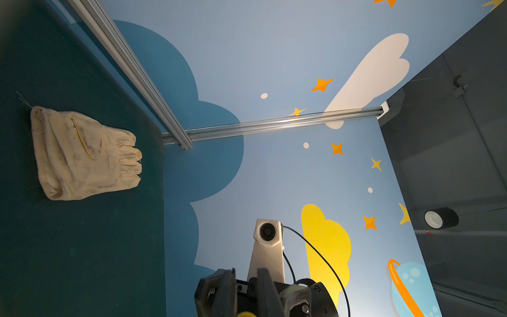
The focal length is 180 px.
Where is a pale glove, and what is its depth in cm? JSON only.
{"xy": [85, 153], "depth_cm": 30.5}
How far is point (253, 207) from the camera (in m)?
0.645
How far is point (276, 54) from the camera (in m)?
0.429
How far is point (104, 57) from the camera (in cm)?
36.6
